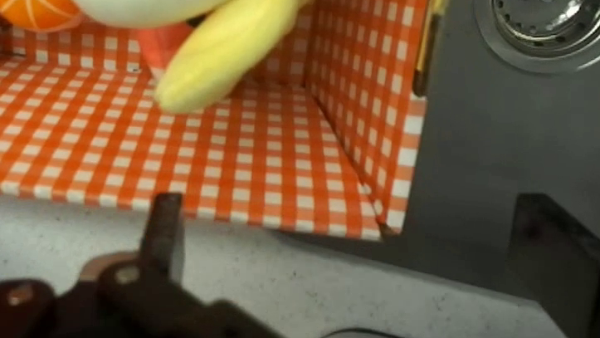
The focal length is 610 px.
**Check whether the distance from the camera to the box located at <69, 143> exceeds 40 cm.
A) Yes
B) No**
B

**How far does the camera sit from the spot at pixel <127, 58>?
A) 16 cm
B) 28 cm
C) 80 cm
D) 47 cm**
B

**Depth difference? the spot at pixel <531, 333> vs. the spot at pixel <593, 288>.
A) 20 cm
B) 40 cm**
A

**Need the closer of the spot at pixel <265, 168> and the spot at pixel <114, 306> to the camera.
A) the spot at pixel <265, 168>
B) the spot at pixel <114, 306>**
B

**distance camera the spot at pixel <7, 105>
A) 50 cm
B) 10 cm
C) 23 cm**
C

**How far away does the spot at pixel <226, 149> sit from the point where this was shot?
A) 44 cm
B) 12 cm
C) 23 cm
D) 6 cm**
C

